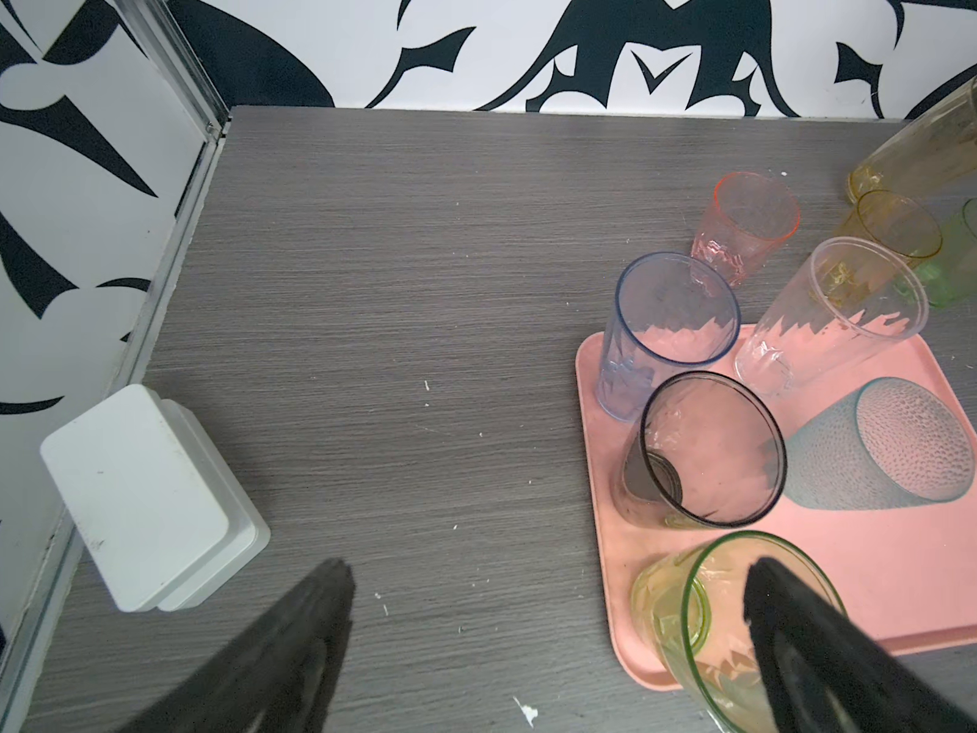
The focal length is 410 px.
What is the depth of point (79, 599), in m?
0.290
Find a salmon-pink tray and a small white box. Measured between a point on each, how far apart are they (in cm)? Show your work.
Salmon-pink tray: pixel (940, 573), depth ≈ 34.4 cm
Small white box: pixel (170, 525), depth ≈ 26.5 cm
Gap in the image plane ≈ 58.0 cm
Depth gap = 34.4 - 26.5 = 7.9 cm
Straight-line distance = √(gap in the image plane² + depth gap²) = √(58.0² + 7.9²) = 58.5 cm
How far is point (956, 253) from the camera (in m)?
0.420
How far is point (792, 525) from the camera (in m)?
0.353
